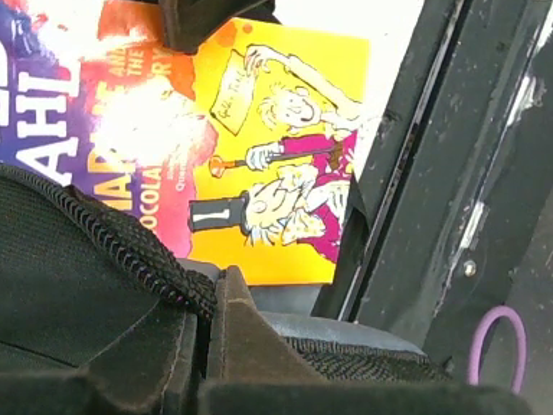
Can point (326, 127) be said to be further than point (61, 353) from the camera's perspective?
Yes

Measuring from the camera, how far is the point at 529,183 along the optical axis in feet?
1.43

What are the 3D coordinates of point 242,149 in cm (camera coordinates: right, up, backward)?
(-1.6, 2.7, -26.5)

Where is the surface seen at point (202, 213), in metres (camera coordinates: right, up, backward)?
(-0.035, -0.003, -0.265)

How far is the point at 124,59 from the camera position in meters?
0.23

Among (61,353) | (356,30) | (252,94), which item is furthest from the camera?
(356,30)

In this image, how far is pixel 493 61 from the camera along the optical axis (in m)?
0.41

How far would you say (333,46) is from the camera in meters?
0.27

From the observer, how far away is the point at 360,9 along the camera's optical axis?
14.18 inches

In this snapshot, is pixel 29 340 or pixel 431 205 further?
pixel 431 205

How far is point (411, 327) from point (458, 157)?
12.9 cm

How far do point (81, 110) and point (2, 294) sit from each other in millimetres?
90

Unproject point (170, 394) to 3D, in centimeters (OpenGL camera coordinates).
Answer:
(-1.3, -2.4, -7.0)

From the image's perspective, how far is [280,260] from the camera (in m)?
0.29

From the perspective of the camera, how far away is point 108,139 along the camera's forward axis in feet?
0.79

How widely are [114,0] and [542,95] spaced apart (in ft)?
1.07

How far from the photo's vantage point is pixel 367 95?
0.37m

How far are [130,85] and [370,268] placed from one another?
0.23m

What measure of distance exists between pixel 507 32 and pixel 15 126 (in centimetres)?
33.7

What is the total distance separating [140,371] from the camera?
80mm

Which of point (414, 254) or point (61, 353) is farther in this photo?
point (414, 254)

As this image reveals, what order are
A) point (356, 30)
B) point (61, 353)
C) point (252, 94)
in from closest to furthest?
point (61, 353) → point (252, 94) → point (356, 30)

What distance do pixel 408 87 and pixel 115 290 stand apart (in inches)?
11.14
